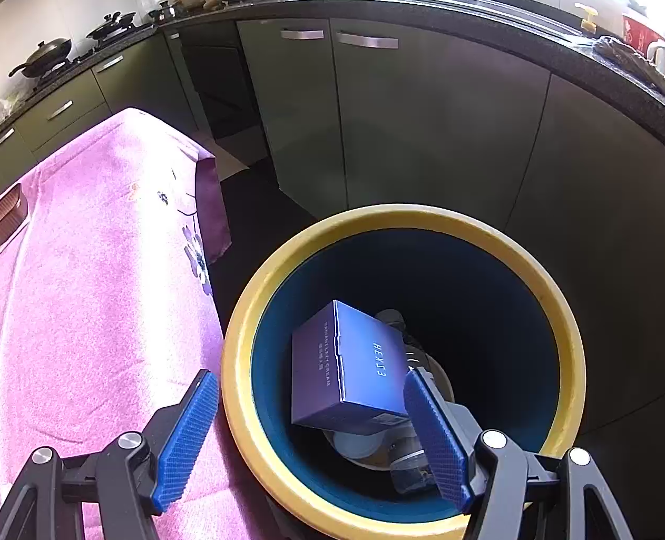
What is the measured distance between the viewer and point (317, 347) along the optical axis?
221mm

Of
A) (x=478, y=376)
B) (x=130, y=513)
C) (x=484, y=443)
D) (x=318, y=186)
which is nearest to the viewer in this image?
(x=130, y=513)

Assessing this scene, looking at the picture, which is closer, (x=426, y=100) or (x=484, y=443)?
(x=484, y=443)

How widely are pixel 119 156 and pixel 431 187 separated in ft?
1.615

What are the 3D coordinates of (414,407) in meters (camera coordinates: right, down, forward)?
(0.029, 0.047, 0.102)

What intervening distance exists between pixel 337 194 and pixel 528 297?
0.706 metres

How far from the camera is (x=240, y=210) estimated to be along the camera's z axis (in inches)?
47.45

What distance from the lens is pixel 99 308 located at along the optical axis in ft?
0.510

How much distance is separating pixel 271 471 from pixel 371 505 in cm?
8.9

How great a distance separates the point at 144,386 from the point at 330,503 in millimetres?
110

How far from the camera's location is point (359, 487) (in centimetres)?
21.4

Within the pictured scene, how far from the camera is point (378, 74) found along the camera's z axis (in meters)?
0.484

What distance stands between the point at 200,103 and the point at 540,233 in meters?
1.658

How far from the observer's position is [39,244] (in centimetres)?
20.6

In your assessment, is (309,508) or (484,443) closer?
(484,443)

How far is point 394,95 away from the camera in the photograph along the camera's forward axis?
488 mm

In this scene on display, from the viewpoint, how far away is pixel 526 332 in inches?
8.27

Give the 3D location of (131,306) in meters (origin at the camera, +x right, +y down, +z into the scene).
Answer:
(-0.110, 0.019, 0.154)

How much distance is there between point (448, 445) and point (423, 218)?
19.5cm

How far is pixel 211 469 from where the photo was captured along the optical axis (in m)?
0.122

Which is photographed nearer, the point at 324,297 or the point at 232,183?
the point at 324,297

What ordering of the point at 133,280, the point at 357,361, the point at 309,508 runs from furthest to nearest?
the point at 357,361
the point at 133,280
the point at 309,508

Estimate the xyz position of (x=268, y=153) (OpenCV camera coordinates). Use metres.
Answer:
(-0.217, -0.410, 1.068)
